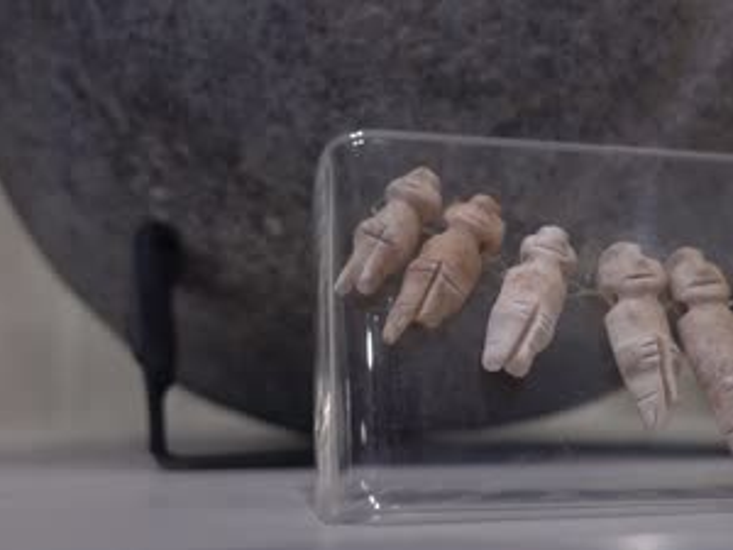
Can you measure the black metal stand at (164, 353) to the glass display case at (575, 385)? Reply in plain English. It's about 4.7 in.
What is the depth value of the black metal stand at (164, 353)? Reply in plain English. Somewhere near 21.1 in.
